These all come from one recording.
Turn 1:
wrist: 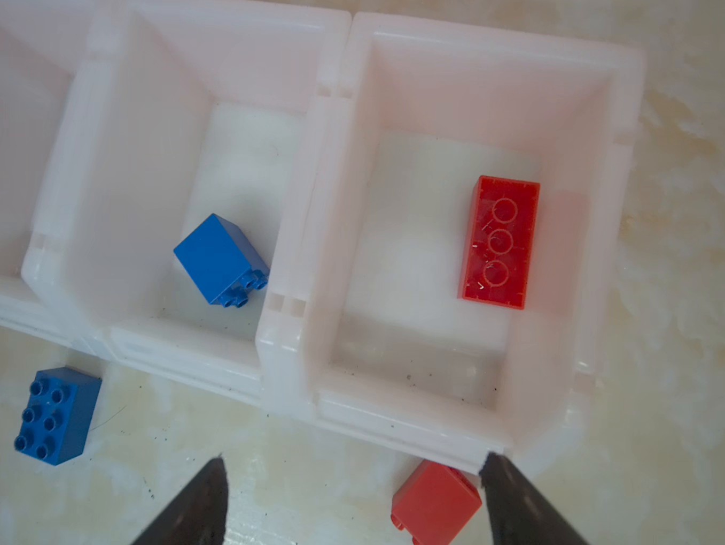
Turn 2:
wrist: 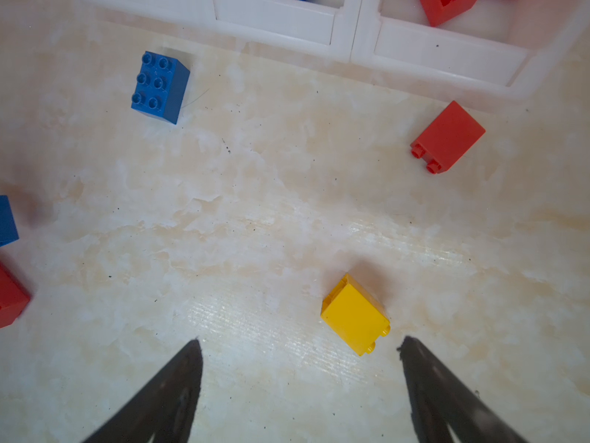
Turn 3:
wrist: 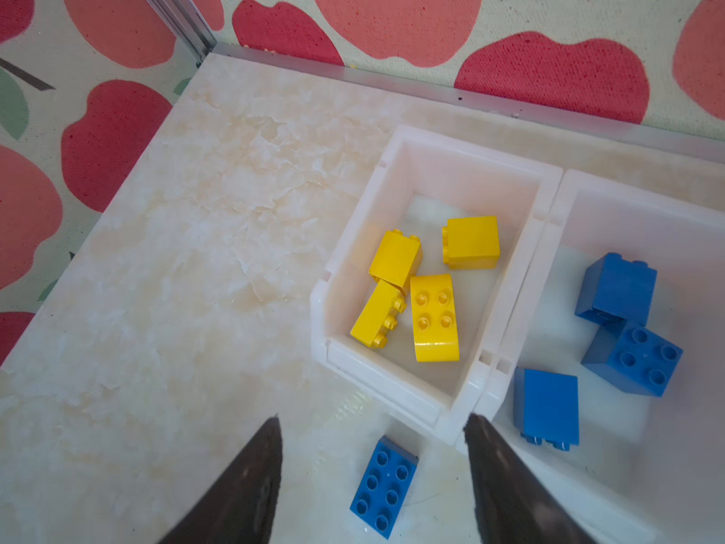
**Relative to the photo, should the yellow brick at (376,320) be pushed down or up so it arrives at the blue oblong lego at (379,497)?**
down

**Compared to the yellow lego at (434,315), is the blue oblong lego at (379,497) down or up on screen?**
down

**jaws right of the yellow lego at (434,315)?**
No.

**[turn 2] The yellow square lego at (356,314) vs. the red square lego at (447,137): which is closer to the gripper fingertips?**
yellow square lego

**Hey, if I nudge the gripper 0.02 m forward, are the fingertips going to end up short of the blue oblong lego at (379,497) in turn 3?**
Yes.

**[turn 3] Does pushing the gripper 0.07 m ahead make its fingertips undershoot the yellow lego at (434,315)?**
Yes.

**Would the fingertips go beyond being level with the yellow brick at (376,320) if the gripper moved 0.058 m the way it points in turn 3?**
No.

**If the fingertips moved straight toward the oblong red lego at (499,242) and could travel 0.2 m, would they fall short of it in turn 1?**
No.

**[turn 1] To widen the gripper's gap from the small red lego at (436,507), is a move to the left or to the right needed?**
left

